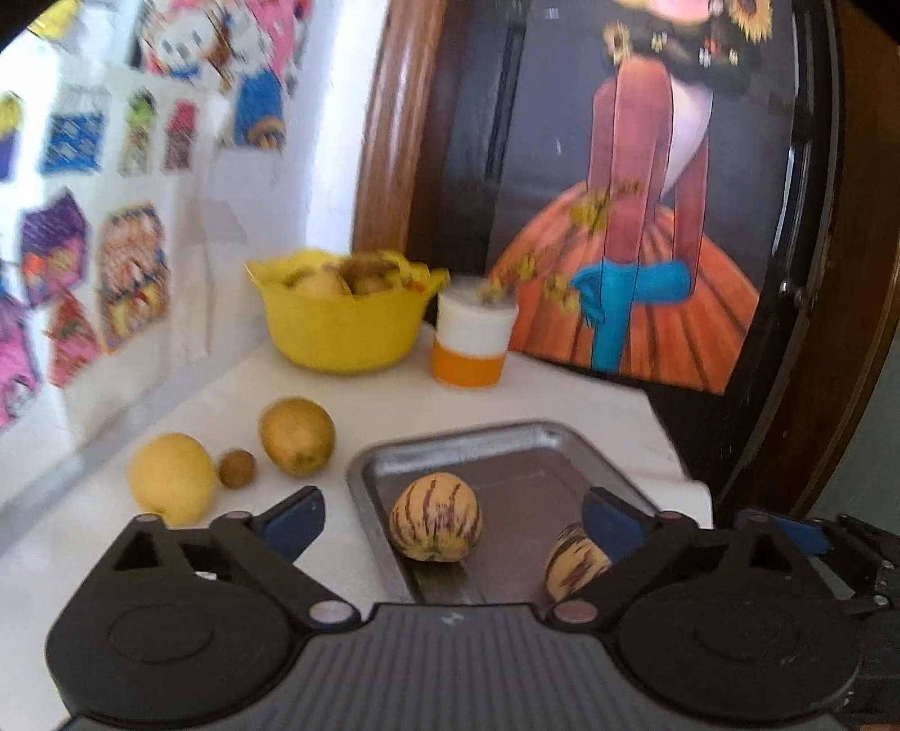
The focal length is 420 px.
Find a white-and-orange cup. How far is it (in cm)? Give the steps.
Location: (470, 343)
Endpoints: (435, 328), (510, 338)
Size in pixels = √((510 − 435)² + (338 − 328)²) = 76 px
Actual size ≈ 7.4 cm
Depth = focal length × actual size ÷ size in pixels = 420 × 7.4 ÷ 76 = 40.9 cm
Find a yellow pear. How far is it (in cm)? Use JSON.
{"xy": [172, 478], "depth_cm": 19.1}
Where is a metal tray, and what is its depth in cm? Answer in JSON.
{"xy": [478, 445], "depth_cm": 33.1}
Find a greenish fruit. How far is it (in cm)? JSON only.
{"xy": [297, 436], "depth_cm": 25.2}
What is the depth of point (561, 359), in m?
0.787
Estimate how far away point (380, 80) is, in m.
0.406
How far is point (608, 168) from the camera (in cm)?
61.8
